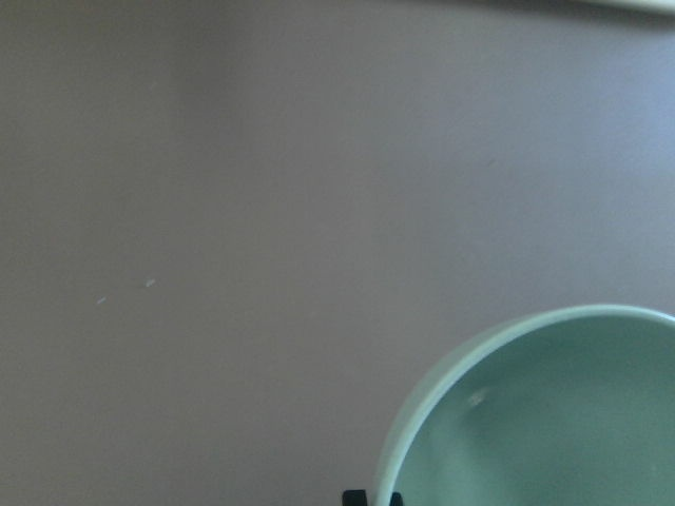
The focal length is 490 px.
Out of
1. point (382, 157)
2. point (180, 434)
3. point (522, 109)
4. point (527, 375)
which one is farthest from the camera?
point (522, 109)

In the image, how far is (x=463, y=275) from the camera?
258mm

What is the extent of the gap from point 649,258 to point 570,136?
0.089 m

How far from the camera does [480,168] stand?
0.857 feet

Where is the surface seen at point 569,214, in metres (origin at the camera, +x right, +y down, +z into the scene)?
(0.130, -0.023, 0.276)

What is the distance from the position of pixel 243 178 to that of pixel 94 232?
0.069 metres

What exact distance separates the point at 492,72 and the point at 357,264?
0.128 metres

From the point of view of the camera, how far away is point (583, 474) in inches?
7.65

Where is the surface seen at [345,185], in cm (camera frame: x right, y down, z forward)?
(0.4, -3.5, 24.2)

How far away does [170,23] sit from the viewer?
0.221 meters

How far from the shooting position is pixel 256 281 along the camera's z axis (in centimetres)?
23.0

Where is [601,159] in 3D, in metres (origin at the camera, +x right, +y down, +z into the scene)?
(0.152, -0.055, 0.282)

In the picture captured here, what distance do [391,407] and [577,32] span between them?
0.232 meters

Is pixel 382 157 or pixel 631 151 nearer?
pixel 382 157

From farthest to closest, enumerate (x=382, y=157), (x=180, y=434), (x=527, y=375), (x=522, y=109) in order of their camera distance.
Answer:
(x=522, y=109) > (x=382, y=157) > (x=180, y=434) > (x=527, y=375)

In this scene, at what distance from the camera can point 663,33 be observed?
293 millimetres

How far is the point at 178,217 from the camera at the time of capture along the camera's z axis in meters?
0.222

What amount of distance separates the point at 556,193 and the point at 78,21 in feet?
0.823

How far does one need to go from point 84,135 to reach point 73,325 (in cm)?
8.2

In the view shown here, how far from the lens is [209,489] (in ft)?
0.729

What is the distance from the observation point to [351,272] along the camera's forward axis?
24.2 centimetres

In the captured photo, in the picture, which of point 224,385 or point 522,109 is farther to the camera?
point 522,109

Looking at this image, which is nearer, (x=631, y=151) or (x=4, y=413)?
(x=4, y=413)
